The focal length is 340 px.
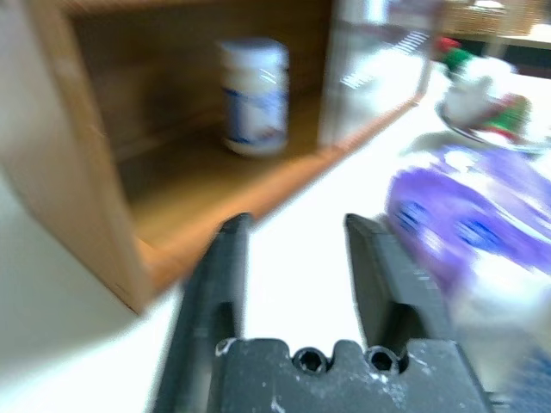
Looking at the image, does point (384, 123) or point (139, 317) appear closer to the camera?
point (139, 317)

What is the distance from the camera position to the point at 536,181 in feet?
0.580

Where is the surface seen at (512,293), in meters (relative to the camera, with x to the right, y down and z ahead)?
(0.121, 0.044, 0.171)

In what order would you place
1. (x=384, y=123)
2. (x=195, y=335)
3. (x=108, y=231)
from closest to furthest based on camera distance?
(x=195, y=335), (x=108, y=231), (x=384, y=123)

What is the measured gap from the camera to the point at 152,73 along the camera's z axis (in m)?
0.322

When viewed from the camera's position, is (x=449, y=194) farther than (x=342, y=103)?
No

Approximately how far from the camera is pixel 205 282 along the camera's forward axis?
7.4cm

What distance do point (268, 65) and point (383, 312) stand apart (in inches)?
10.69

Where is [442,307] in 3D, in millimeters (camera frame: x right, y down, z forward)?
(34, 21, 69)

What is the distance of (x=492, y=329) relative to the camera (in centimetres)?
16.9

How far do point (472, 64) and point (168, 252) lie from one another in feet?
1.174

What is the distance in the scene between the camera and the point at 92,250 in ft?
0.653

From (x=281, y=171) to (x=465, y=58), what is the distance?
0.822ft

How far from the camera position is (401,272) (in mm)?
77

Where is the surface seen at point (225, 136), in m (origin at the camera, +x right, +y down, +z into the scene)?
(-0.053, -0.077, 0.366)

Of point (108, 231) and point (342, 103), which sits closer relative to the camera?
point (108, 231)

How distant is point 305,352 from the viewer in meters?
0.060

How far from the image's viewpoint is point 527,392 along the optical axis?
0.481 ft

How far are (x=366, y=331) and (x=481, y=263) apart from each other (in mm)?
124

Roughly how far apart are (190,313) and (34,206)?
0.239 metres

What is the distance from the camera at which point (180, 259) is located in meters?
0.215

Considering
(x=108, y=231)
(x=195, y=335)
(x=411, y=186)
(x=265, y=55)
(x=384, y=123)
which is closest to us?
(x=195, y=335)

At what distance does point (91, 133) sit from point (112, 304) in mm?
102
